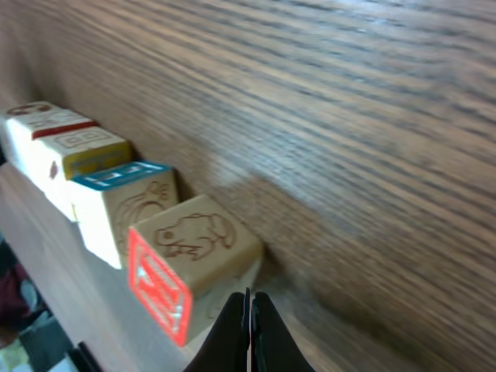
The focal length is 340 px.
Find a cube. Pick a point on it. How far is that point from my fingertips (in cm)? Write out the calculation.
Where the fingertips would meet: pixel (249, 307), depth ≈ 9.5 cm
Cube: pixel (194, 248), depth ≈ 9.7 cm
Ahead = object depth - fingertip depth = 9.7 - 9.5 = 0.2 cm
Right of the fingertips ≈ -1.6 cm
Down from the fingertips ≈ -1.6 cm
Total distance = sqrt(ahead^2 + right^2 + down^2) = sqrt(0.2^2 + (-1.6)^2 + (-1.6)^2) = 2.3 cm
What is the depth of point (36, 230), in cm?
34.9
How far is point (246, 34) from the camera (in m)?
0.09
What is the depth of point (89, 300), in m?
0.29
